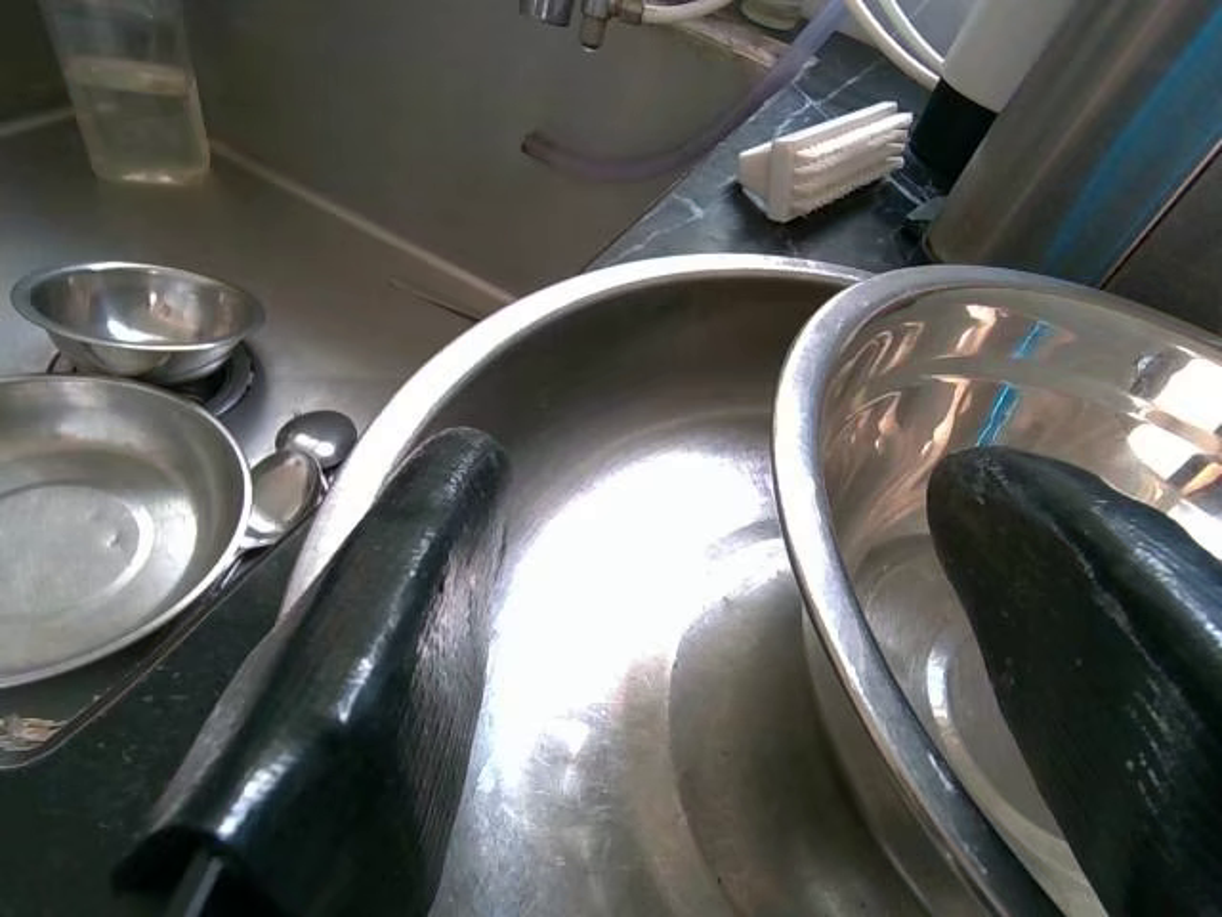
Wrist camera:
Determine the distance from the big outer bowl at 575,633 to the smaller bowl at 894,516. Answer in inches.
~3 in
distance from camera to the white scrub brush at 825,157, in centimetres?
~25 cm
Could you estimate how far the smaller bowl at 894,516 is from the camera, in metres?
~0.15 m
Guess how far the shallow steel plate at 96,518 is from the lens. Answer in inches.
~14 in
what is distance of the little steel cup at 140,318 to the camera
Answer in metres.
~0.45 m
